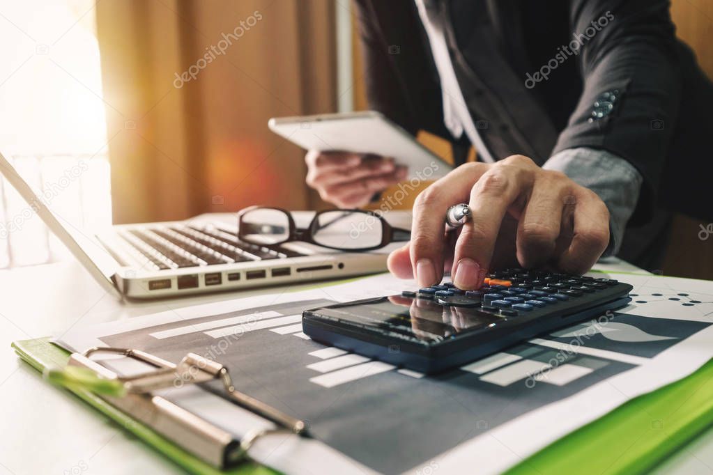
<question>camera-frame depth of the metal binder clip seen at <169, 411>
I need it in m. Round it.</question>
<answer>0.27</answer>
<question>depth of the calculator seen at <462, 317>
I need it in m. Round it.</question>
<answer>0.34</answer>
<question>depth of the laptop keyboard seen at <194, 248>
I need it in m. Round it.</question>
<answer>0.54</answer>
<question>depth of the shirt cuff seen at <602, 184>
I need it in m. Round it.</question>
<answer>0.51</answer>
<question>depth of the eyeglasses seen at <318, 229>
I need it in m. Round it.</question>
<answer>0.59</answer>
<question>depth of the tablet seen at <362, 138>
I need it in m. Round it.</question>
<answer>0.66</answer>
